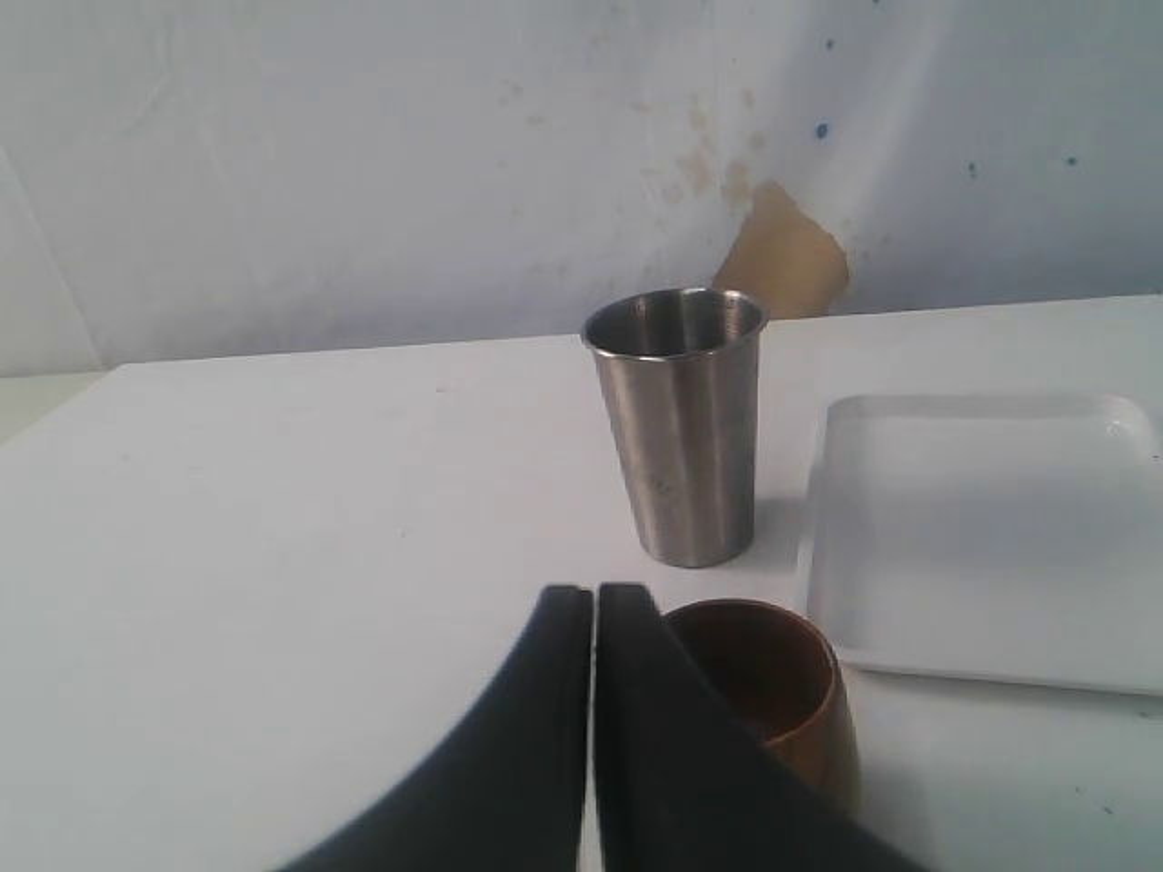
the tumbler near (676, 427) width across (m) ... 0.07
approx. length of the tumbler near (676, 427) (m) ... 0.14
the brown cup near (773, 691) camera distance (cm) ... 29
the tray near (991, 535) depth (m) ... 0.42
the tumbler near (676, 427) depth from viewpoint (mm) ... 383
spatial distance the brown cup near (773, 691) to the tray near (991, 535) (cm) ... 19
